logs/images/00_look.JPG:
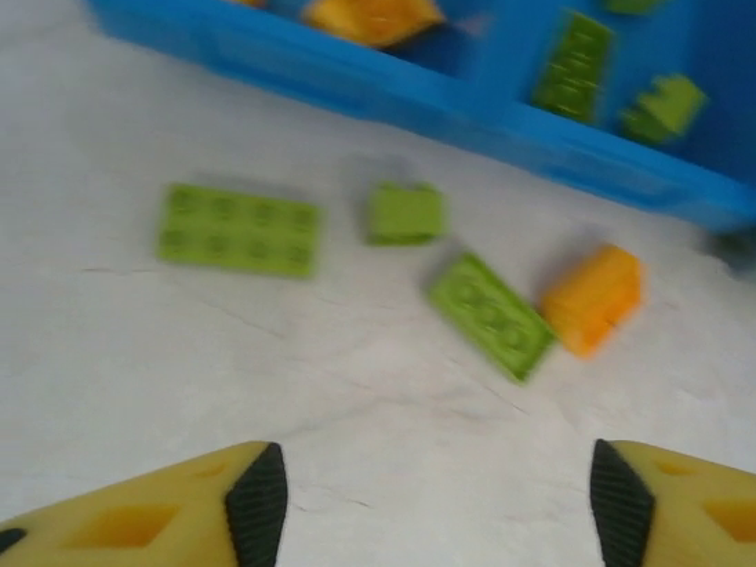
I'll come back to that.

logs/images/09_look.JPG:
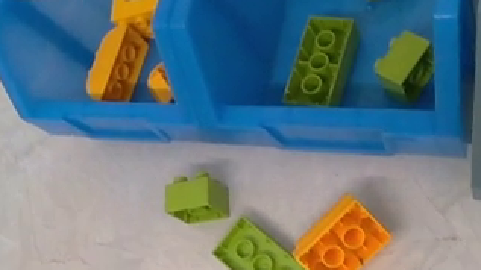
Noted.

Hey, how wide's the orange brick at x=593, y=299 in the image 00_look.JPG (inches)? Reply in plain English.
To grasp the orange brick at x=593, y=299 in the image 00_look.JPG, the gripper must open about 1.4 in.
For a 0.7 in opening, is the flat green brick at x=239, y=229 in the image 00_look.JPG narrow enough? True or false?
false
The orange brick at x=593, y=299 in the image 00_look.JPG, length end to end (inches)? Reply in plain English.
Tip to tip, the orange brick at x=593, y=299 in the image 00_look.JPG measures about 2.1 in.
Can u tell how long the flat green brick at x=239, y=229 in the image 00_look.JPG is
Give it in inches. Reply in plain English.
The span of the flat green brick at x=239, y=229 in the image 00_look.JPG along its longest direction is 2.4 in.
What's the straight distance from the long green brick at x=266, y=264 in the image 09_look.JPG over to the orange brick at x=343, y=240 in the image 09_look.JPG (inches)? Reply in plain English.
The long green brick at x=266, y=264 in the image 09_look.JPG and the orange brick at x=343, y=240 in the image 09_look.JPG sit about 2.2 in from each other.
